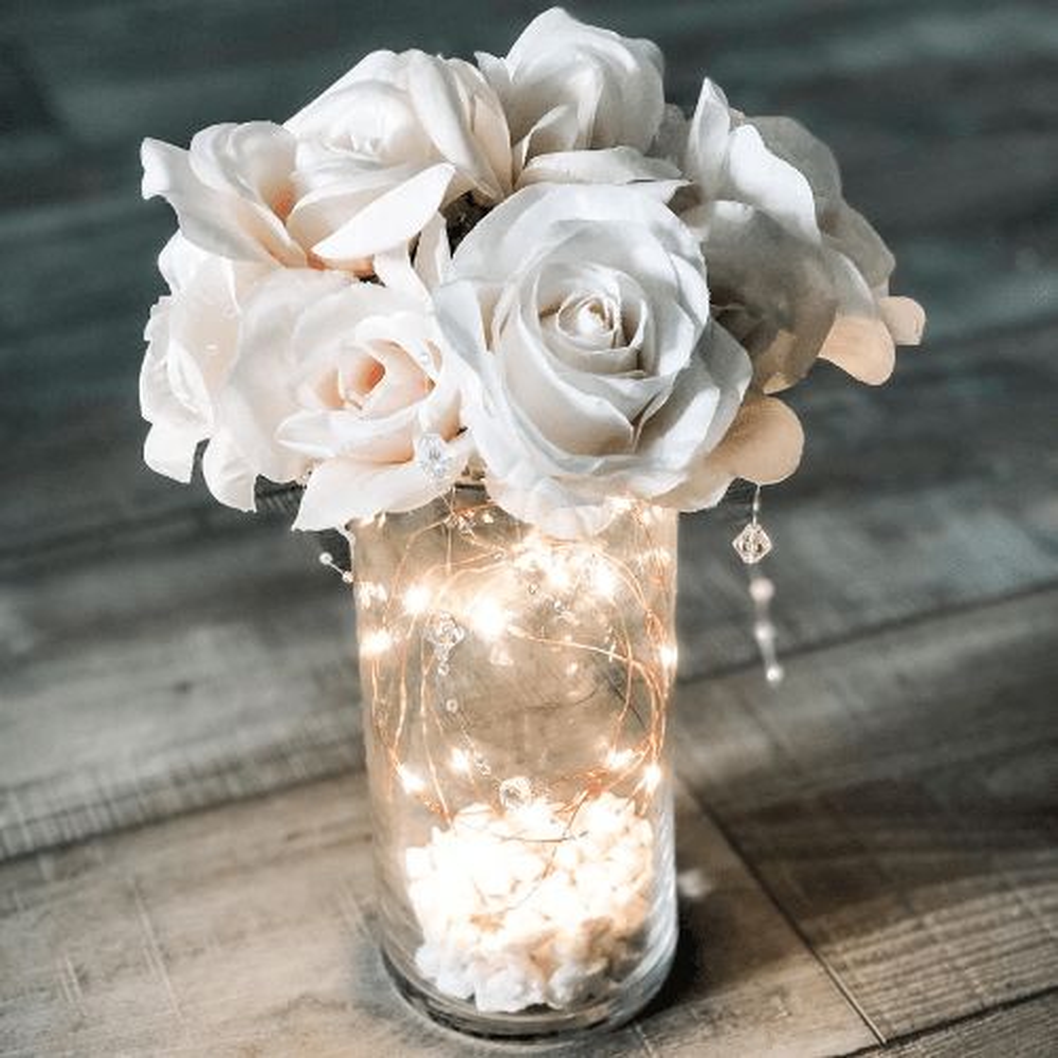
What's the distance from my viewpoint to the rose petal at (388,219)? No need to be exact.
34in
